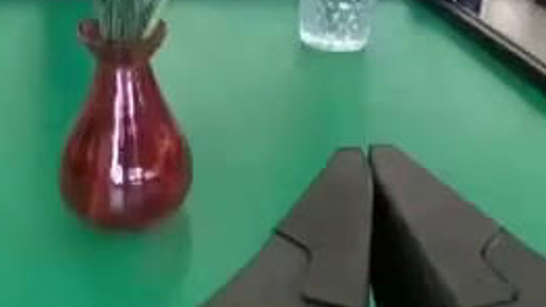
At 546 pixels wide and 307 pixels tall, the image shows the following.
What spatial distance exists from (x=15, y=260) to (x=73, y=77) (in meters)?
0.202

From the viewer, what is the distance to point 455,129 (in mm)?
474

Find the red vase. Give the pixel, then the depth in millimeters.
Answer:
(123, 144), 342 millimeters

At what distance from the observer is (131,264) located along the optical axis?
32.8cm

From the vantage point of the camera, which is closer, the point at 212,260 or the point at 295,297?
the point at 295,297

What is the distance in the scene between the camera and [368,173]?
94mm

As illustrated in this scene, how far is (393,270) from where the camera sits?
86 millimetres

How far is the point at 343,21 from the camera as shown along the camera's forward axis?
570mm

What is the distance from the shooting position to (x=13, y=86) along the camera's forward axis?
1.551 ft

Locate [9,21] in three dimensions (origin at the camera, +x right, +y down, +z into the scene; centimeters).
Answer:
(-22.8, -11.5, 57.4)

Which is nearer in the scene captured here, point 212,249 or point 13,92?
point 212,249

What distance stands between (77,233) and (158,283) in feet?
0.181

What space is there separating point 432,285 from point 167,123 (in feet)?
0.977

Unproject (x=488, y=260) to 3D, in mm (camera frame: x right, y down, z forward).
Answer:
(22, 11, 70)

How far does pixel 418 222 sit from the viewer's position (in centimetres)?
7.9

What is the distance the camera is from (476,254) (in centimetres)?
7.1

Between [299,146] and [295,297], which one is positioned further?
[299,146]

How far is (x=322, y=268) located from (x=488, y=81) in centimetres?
51.9
